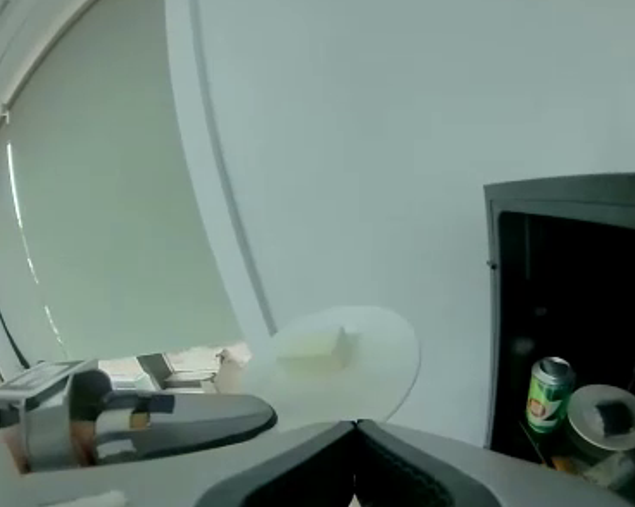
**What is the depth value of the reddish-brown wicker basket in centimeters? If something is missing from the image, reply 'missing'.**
missing

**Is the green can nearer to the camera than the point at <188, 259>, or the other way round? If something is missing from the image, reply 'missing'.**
green can

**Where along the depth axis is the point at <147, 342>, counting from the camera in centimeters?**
115.7

